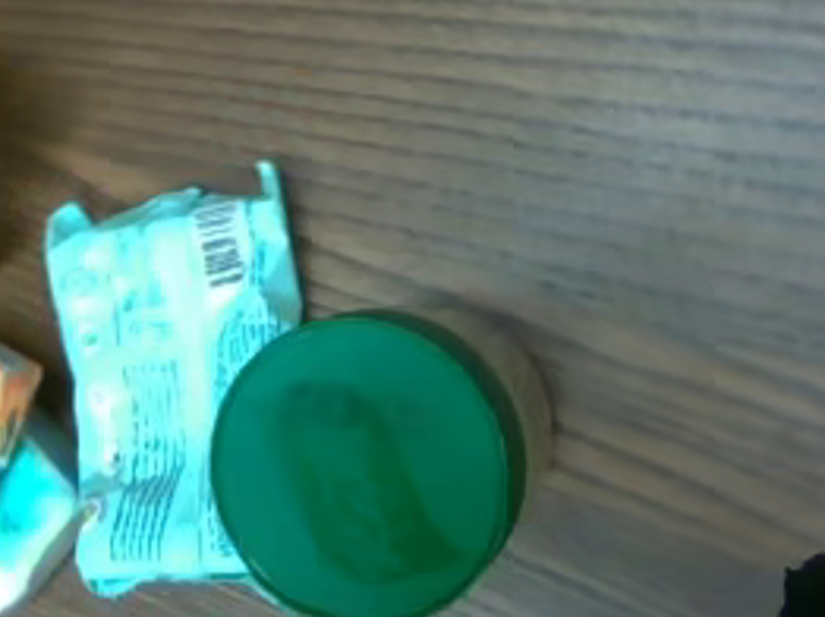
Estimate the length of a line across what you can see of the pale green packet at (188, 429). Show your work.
True size ≈ 11.0 cm
Endpoints: (166, 196), (203, 582)
Size in the image = √((203 − 166)² + (582 − 196)²) = 388 px
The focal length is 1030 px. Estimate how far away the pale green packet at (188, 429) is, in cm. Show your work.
Distance = focal length × true size ÷ size in the image = 1030 × 11.0 ÷ 388 = 29.2 cm
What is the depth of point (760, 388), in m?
0.26
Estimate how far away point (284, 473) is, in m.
0.22
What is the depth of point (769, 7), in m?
0.27
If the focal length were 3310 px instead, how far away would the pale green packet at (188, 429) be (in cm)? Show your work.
Distance = focal length × true size ÷ size in the image = 3310 × 11.0 ÷ 388 = 93.8 cm
